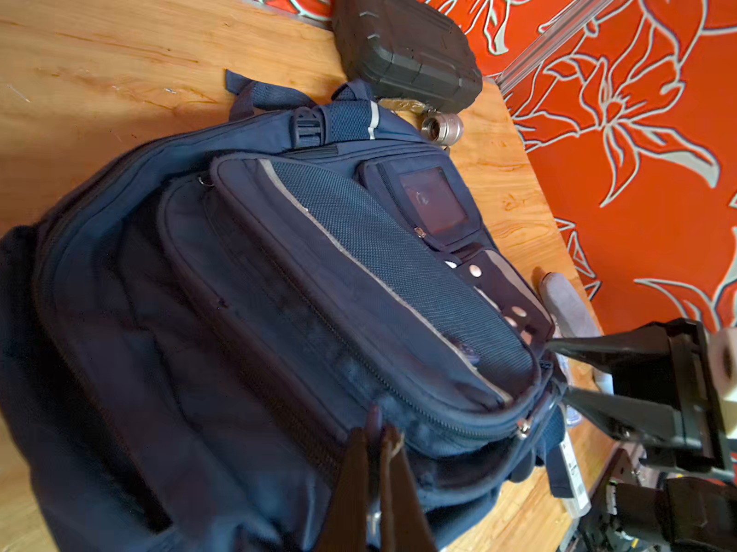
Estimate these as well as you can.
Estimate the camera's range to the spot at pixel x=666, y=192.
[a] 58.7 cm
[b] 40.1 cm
[a] 58.7 cm
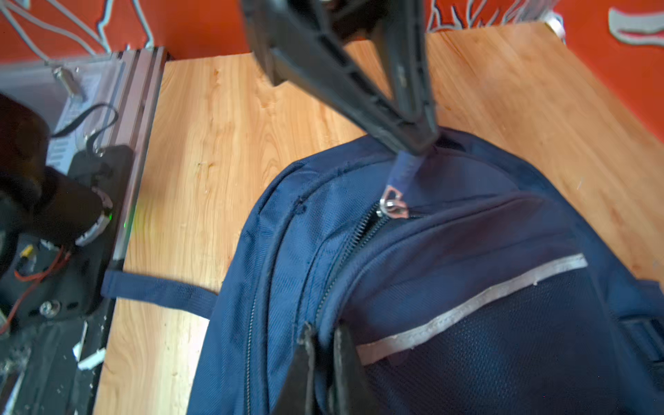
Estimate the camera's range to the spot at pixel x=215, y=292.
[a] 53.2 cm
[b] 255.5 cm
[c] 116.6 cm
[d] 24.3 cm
[d] 24.3 cm
